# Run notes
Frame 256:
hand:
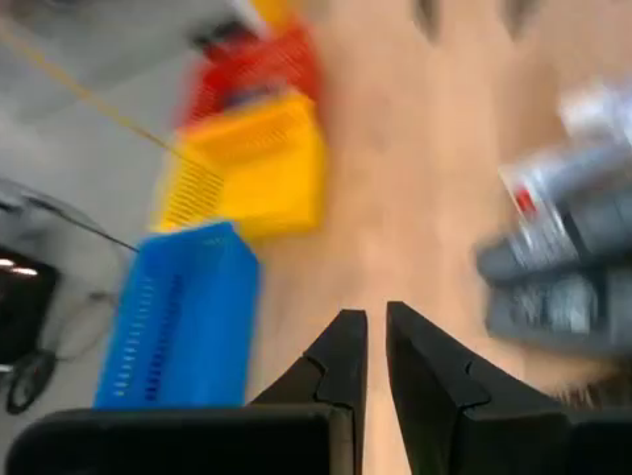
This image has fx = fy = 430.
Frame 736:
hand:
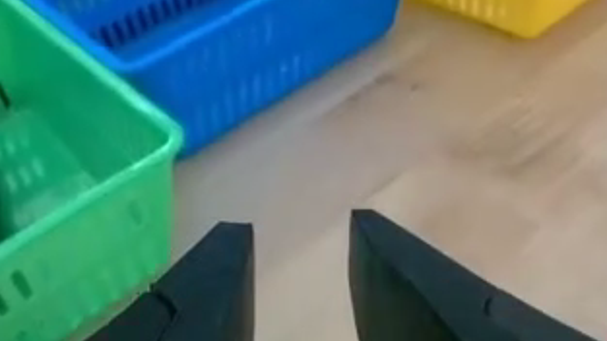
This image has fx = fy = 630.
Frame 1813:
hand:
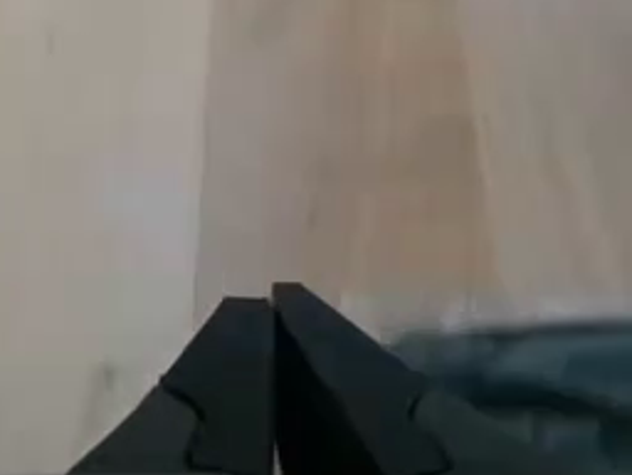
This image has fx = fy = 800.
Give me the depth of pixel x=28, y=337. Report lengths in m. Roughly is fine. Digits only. 0.1
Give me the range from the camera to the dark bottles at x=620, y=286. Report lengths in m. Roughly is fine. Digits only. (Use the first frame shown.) 0.2
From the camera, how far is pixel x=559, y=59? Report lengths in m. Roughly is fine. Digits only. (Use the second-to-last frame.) 0.3
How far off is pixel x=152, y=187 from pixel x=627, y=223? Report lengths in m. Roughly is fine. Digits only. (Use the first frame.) 2.1
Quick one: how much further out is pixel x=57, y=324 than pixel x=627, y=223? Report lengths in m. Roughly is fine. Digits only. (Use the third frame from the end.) 1.7
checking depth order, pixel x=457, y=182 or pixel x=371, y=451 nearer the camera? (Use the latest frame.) pixel x=371, y=451
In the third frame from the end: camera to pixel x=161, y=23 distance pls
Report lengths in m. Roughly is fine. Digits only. 2.7
